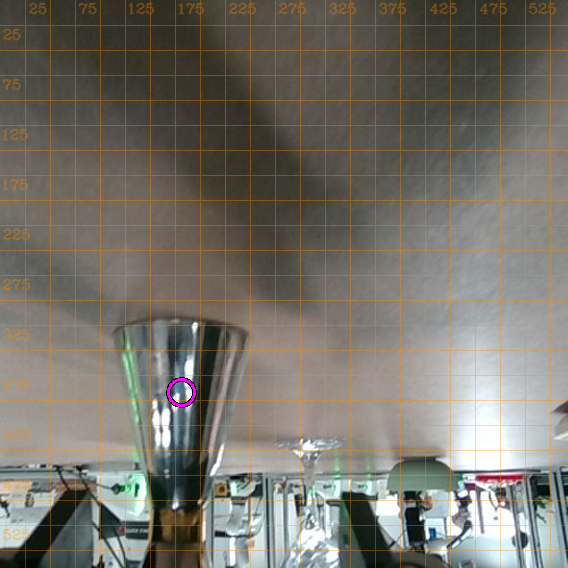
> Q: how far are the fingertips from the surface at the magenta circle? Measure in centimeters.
5.0
